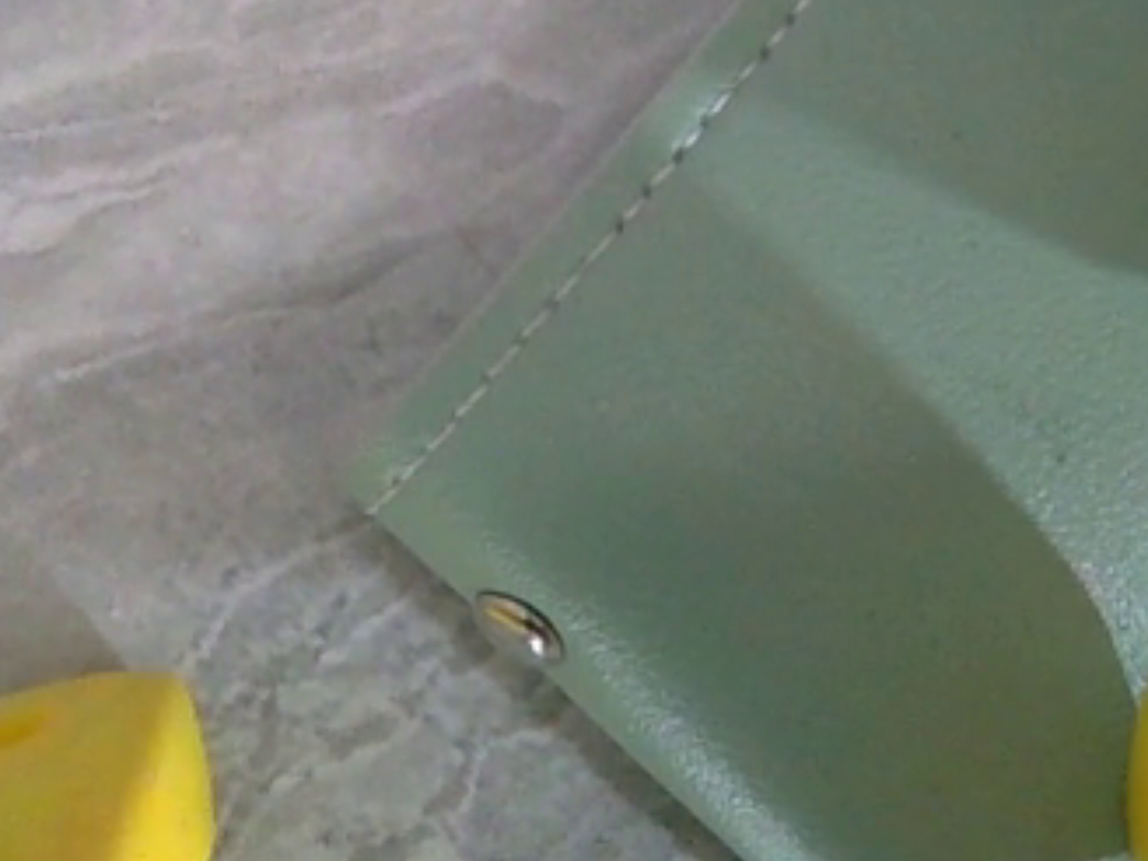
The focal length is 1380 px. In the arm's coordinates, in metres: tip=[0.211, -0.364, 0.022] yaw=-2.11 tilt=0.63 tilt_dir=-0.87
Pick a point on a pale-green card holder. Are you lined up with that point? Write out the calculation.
Pale-green card holder: pixel (897, 418)
Going straight down, the gripper lands at: (659, 742)
Offset right in the picture ≈ 0.015 m
Offset up in the picture ≈ 0.022 m
Picture right, in the arm's axes = (cos(yaw), sin(yaw)) = (cos(-2.11), sin(-2.11)) = (-0.513, -0.858)
Picture up, in the arm's axes = (-sin(yaw), cos(yaw)) = (0.858, -0.513)
Move = offset right × picture right + offset up × picture up = 0.015 × (-0.513, -0.858) + 0.022 × (0.858, -0.513) = (0.011, -0.024) m
Target = tip + move = (0.211, -0.364) + (0.011, -0.024) = (0.222, -0.388) m
Distance to move = √(0.011² + (-0.024)²) = 0.026 m
Lined up (within 0.02 m)? 0.026 ≥ 0.02, so no
